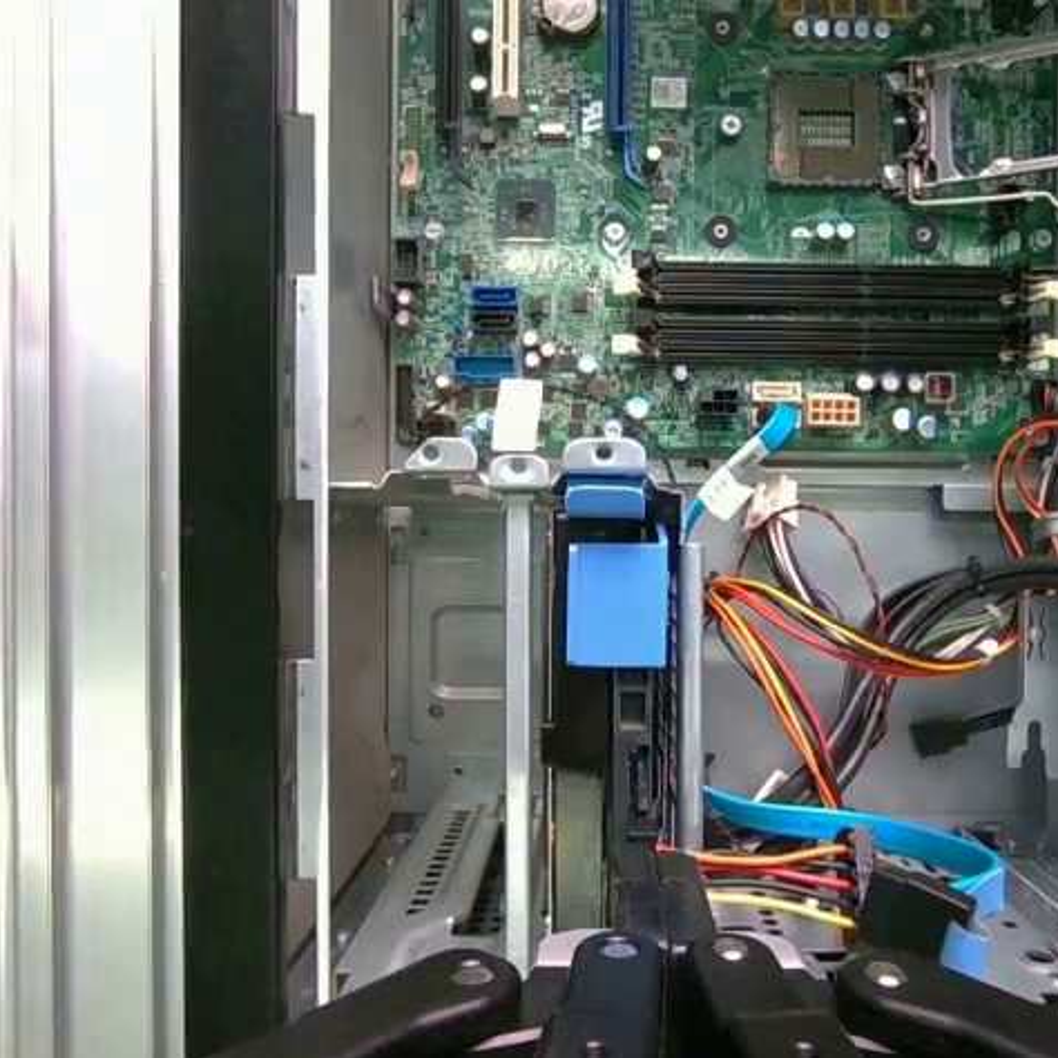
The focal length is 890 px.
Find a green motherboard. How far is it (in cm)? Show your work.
Position in the image: (652, 224)
Edges: (396, 227), (1054, 227)
Apparent size = 1054 - 396 = 658 px
True size ≈ 24.7 cm
Depth = focal length × true size / apparent size = 890 × 24.7 / 658 = 33.4 cm
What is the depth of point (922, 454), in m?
0.337
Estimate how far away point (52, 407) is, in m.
0.345
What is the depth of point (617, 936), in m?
0.118
